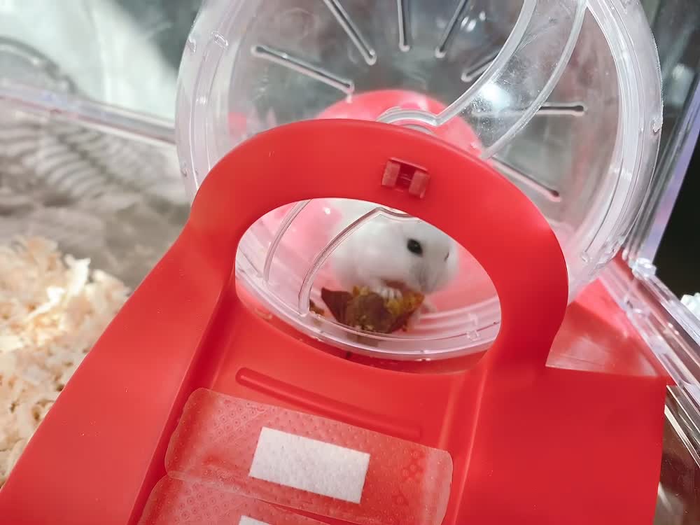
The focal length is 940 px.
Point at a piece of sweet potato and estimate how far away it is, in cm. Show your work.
Position in the image: (372, 309)
Endpoints: (325, 304), (414, 312)
Apparent span = sqrt((414 - 325)**2 + (312 - 304)**2) = 89 px
Actual span ~ 2.9 cm
Distance from the camera = focal length * actual span / apparent span = 940 * 2.9 / 89 = 30.6 cm
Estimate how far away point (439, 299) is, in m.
0.319
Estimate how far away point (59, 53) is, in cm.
37.8
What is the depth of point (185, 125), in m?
0.293
